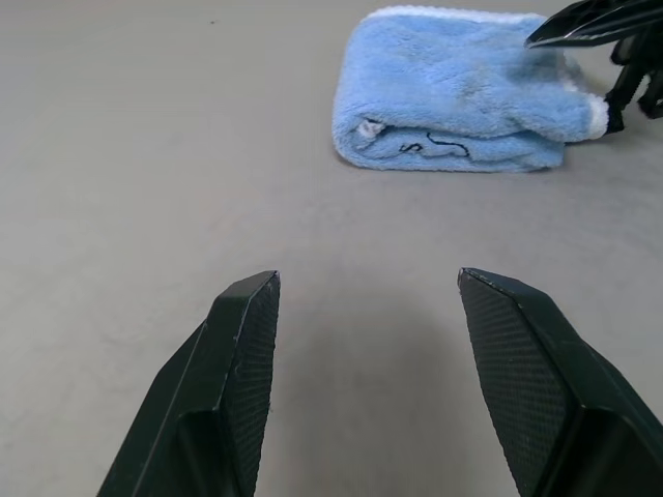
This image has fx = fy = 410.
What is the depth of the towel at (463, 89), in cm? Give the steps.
Actual size ≈ 13.3 cm
Endpoints: (338, 86), (587, 92)
Size in pixels = √((587 - 338)² + (92 - 86)²) = 249 px
Distance from the camera = focal length × actual size / size in pixels = 410 × 13.3 / 249 = 21.9 cm
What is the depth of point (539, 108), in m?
0.20
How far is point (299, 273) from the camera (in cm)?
18.0
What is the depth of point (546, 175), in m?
0.23
